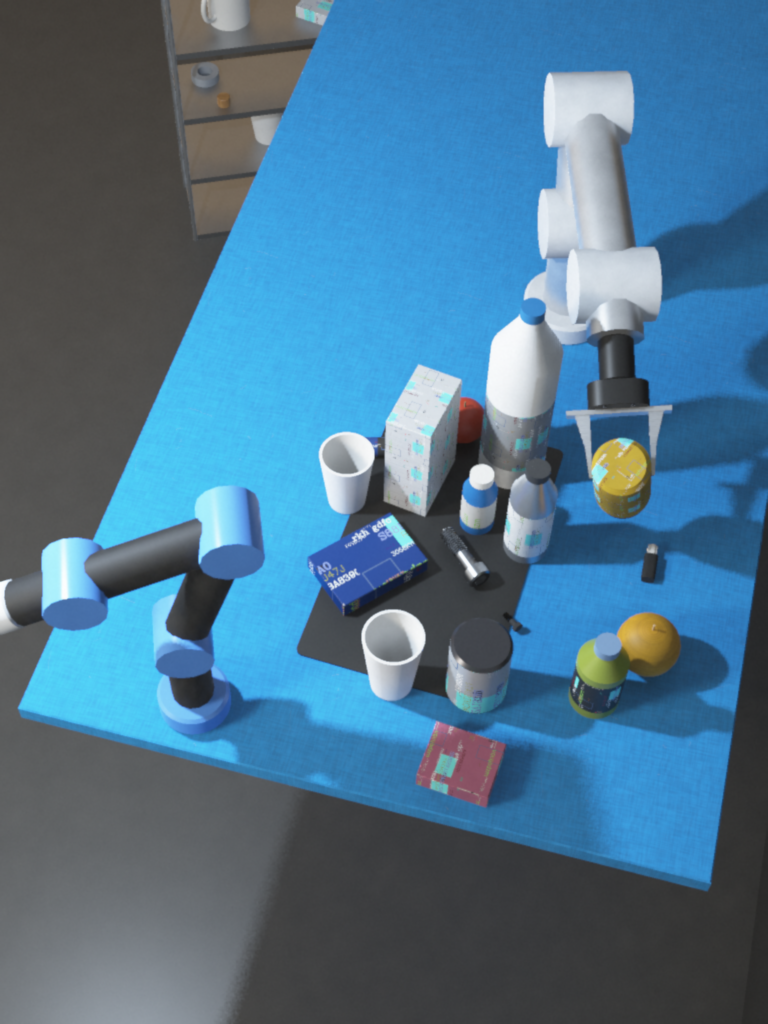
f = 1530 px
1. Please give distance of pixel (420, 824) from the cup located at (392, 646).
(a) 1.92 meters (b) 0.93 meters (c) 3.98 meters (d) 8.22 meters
b
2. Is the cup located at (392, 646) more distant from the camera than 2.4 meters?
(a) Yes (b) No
b
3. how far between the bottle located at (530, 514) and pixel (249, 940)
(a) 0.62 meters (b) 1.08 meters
b
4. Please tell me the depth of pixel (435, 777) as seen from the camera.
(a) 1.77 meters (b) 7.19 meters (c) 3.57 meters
a
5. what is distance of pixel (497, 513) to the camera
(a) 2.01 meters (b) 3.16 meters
a
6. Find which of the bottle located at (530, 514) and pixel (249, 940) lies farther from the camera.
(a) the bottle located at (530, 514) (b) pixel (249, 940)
b
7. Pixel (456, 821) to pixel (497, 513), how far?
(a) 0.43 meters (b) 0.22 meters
a
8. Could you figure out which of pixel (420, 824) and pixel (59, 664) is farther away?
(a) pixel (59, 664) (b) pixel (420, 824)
b
